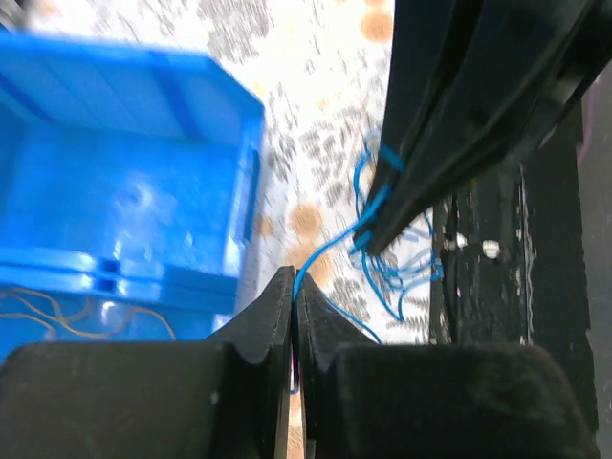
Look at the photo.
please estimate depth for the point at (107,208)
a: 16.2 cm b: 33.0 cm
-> b
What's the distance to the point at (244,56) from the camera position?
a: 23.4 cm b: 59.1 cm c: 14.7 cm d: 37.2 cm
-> d
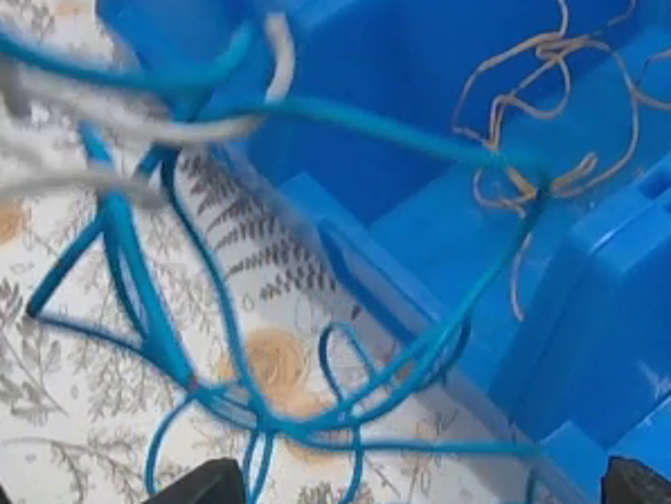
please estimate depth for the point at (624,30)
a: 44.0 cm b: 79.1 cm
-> a
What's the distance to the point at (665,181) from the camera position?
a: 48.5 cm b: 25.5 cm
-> b
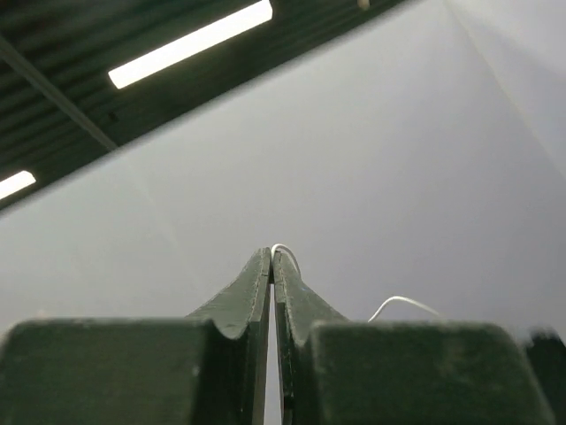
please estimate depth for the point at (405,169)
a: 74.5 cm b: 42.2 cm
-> a
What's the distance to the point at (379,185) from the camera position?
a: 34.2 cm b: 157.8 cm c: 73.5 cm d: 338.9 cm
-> c
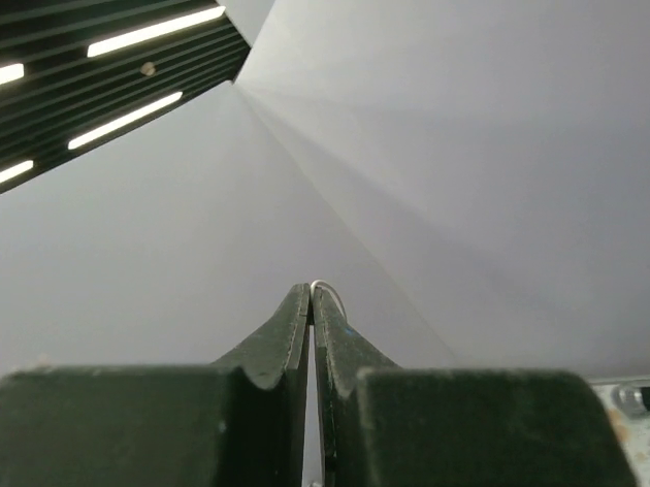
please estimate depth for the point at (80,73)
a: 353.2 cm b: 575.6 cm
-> a
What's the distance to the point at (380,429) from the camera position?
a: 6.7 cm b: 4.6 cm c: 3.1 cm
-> c
